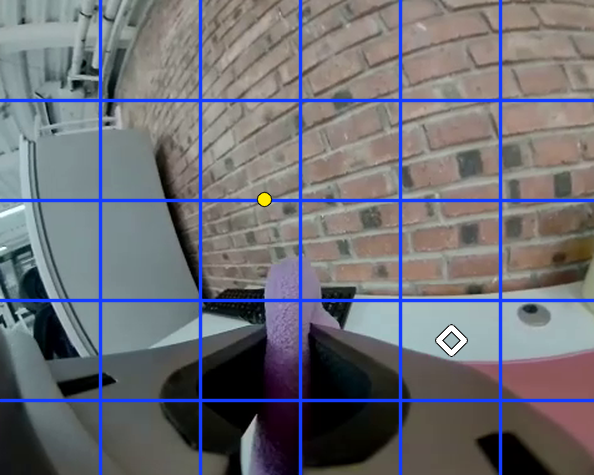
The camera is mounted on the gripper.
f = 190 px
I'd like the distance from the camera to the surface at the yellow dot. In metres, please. Close to 0.488 m.
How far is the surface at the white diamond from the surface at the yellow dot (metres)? 0.485 m
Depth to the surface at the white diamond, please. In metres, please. Its depth is about 0.211 m.
